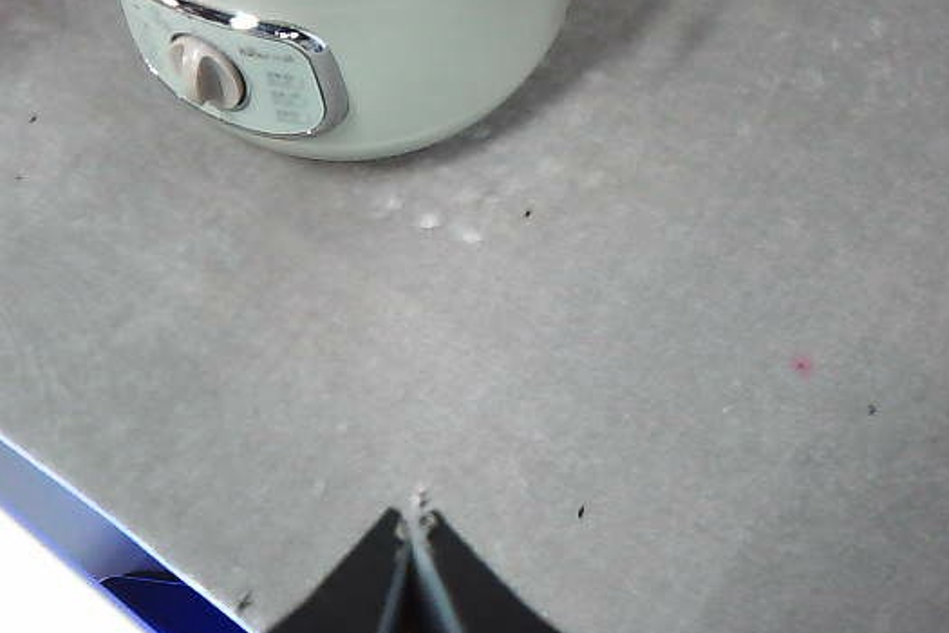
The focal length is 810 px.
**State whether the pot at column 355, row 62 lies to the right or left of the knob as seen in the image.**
Right.

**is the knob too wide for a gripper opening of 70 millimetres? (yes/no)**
No.

